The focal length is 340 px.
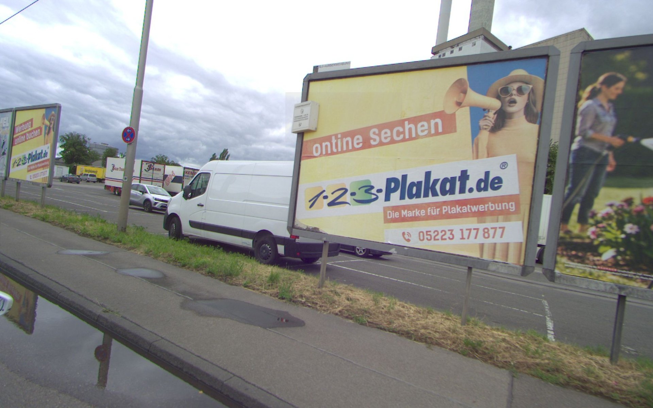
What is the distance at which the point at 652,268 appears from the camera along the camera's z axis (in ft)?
11.6

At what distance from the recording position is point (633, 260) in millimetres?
3649

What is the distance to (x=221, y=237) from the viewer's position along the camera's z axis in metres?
8.73

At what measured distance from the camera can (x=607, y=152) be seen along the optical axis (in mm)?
3811

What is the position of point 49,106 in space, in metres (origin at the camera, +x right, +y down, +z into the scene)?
(-9.63, -3.55, 11.62)

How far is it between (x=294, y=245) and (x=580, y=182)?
5.16 meters

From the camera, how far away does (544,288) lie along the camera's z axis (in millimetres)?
12523

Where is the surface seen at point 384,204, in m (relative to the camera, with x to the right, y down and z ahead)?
(0.87, -0.13, 5.17)

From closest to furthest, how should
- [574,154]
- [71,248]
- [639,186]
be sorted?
[639,186] → [574,154] → [71,248]

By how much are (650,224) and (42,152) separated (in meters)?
15.8

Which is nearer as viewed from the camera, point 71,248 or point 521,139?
point 521,139

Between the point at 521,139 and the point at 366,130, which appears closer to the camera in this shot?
the point at 521,139

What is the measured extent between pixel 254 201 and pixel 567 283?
6377 mm

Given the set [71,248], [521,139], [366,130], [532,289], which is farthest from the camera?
[532,289]

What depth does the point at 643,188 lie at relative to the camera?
3638mm

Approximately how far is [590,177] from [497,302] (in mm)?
4503

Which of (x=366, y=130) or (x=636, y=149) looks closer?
(x=636, y=149)

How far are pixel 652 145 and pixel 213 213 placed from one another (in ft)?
27.9

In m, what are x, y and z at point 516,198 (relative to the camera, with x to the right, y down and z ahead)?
(2.40, -0.18, 4.26)

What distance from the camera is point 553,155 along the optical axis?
401 centimetres

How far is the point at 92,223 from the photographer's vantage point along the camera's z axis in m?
9.54

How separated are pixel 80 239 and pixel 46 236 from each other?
2.08 feet

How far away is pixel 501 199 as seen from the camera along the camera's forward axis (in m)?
4.35
